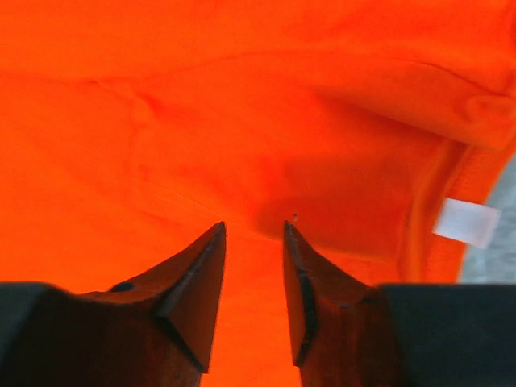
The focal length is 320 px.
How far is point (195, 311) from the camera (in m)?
0.093
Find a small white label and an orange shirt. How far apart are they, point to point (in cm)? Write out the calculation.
Small white label: pixel (466, 222), depth ~ 19.8 cm
Orange shirt: pixel (160, 120), depth ~ 18.1 cm
Offset across the image ~ 19.7 cm
Depth offset = 19.8 - 18.1 = 1.7 cm
Distance = sqrt(offset across the image**2 + depth offset**2) = sqrt(19.7**2 + 1.7**2) = 19.8 cm
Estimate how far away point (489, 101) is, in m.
0.172
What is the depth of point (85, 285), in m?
0.213
